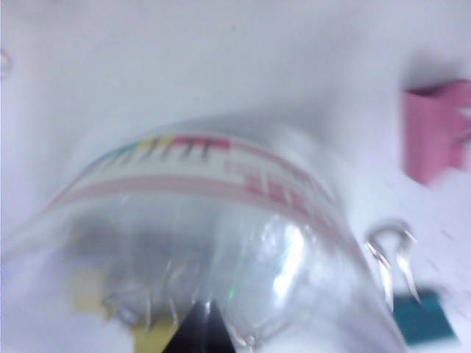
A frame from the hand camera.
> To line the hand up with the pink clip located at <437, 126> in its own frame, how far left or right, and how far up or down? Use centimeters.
Right by 6.0 centimeters, then up by 4.7 centimeters.
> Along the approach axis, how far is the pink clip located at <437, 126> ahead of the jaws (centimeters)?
2.0 centimeters.
